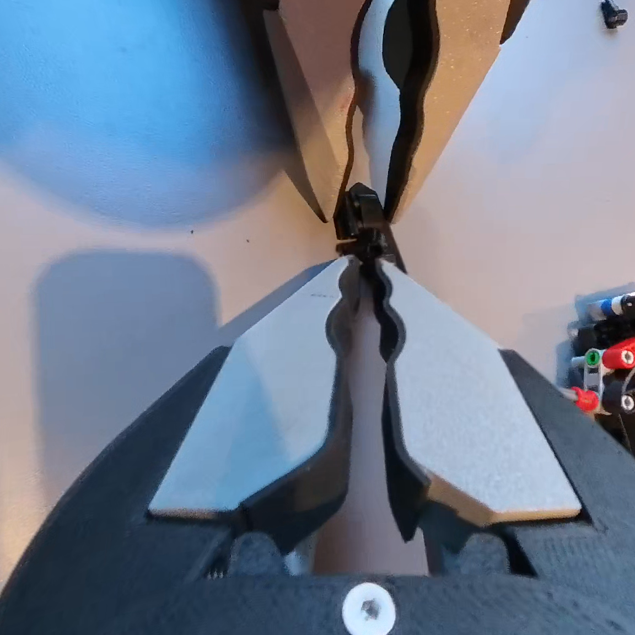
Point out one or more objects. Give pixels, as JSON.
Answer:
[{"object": "small black pin", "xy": [367, 250]}]

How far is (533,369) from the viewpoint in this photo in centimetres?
8.6

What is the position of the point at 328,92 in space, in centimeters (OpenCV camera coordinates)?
(0.4, -6.4, 12.5)

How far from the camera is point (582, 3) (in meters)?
0.214

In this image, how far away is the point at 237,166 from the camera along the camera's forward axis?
0.157 m

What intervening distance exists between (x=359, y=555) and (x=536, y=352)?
101mm

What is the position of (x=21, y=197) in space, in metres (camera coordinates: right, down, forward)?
(-0.084, -0.036, 0.140)

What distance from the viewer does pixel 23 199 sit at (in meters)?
0.140

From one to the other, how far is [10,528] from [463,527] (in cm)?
11.9

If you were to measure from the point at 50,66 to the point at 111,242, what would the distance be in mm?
60

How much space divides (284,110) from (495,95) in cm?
9.9

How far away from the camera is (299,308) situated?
0.361ft

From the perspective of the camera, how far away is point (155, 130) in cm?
15.3

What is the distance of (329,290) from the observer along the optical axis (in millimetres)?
115

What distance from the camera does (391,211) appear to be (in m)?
0.157
